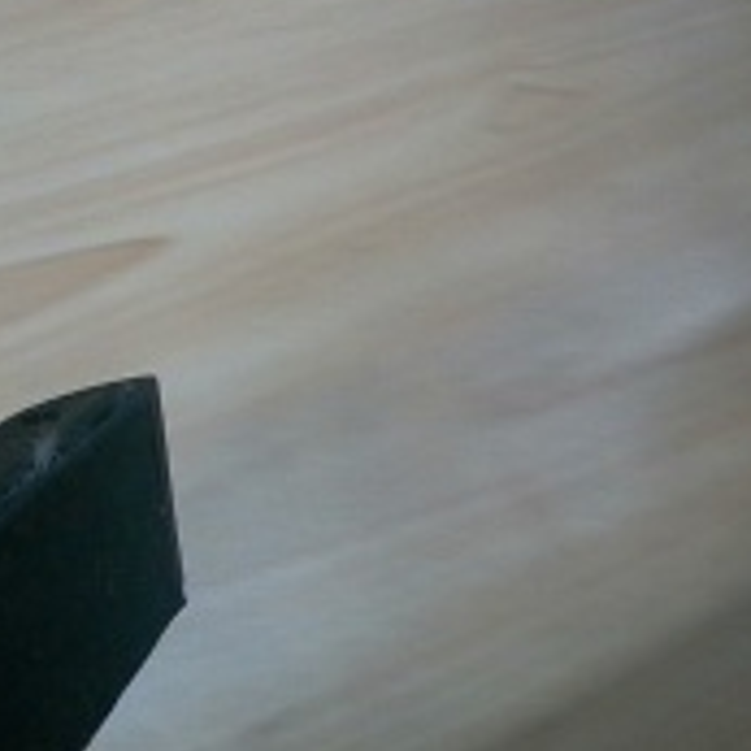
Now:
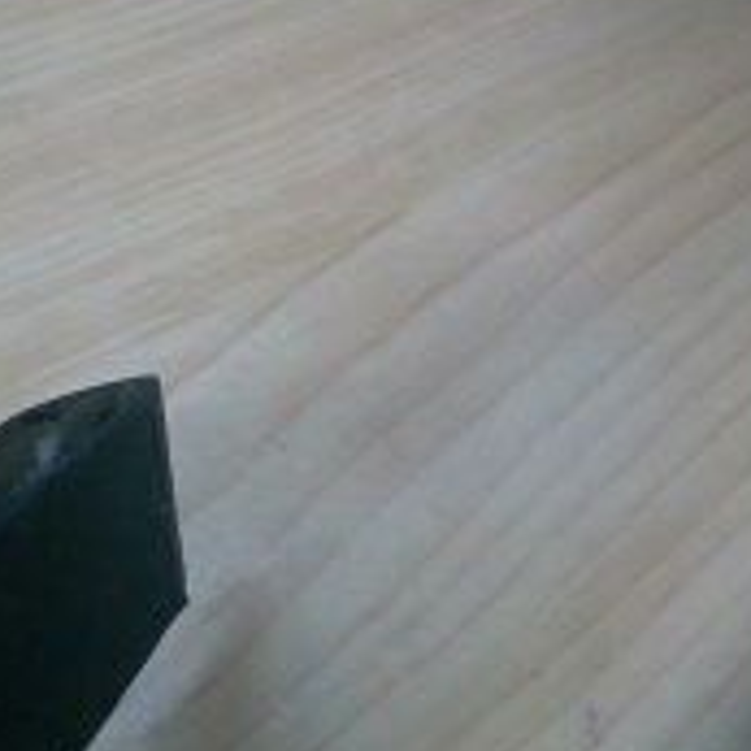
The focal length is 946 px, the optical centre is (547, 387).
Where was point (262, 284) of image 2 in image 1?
out of view
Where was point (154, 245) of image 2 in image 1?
out of view
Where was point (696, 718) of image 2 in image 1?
out of view
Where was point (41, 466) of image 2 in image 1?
on the gripper
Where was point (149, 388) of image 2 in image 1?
on the gripper
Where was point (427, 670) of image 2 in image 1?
out of view
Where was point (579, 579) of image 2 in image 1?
out of view
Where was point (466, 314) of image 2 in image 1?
out of view
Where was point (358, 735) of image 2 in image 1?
out of view
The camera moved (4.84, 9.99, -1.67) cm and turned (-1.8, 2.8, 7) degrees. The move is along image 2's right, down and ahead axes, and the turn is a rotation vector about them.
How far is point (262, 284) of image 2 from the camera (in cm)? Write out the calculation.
Match in image 1: out of view, so can't triangulate
Depth by eye ≈ 12.8 cm
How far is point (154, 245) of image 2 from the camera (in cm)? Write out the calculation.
Match in image 1: out of view, so can't triangulate
Depth by eye ≈ 12.9 cm
